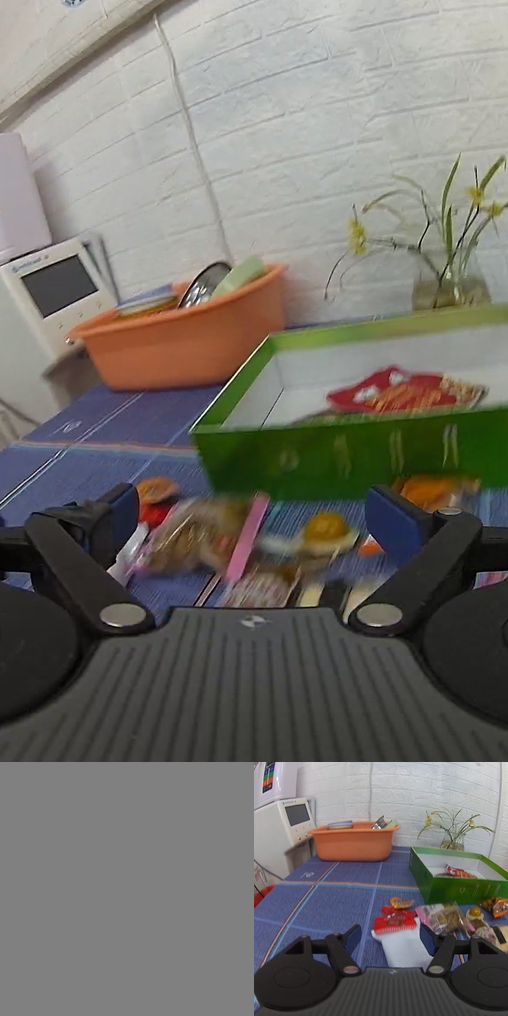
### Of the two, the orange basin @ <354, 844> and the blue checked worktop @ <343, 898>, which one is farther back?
The orange basin lies farther out.

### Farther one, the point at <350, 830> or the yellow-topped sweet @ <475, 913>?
Farther: the point at <350, 830>

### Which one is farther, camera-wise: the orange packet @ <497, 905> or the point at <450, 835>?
It's the point at <450, 835>.

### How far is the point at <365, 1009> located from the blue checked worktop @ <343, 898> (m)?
Around 0.285m, point to point.

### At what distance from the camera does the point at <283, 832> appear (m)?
That's 0.458m.

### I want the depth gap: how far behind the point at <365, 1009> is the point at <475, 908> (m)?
Roughly 0.214m.

